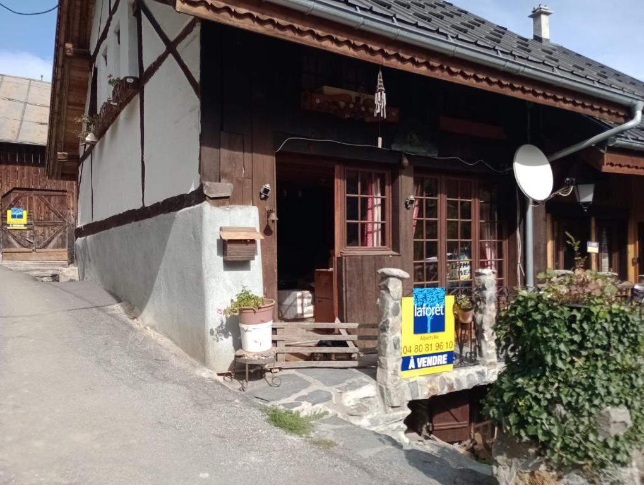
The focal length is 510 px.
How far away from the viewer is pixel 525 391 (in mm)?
3107

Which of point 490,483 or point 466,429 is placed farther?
point 466,429

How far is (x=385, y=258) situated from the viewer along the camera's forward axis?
680cm

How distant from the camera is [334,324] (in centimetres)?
562

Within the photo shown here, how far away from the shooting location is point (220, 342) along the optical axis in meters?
5.26

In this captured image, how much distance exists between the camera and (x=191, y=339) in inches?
219

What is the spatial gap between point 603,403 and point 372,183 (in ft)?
14.6

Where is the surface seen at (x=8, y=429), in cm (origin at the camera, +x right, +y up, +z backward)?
(-229, -136, -369)

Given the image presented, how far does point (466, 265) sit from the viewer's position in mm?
7883

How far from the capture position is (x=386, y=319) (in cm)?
510

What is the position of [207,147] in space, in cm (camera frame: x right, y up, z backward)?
(-122, 101, -536)

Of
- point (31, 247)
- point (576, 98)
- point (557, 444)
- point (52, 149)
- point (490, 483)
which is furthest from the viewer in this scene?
point (31, 247)

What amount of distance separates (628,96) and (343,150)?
4.06 meters

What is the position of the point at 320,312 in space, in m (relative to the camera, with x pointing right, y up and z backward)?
(-0.02, -0.98, -7.12)

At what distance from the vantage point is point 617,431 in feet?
9.53

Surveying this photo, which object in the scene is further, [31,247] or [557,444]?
[31,247]

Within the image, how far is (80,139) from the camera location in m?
11.9

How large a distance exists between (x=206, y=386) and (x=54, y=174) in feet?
40.6

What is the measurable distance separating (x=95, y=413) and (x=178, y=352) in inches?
68.0

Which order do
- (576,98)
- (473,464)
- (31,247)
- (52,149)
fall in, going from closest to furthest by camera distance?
(473,464), (576,98), (52,149), (31,247)

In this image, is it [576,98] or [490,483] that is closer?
[490,483]

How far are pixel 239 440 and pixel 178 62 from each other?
14.0ft

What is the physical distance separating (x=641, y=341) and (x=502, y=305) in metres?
3.45
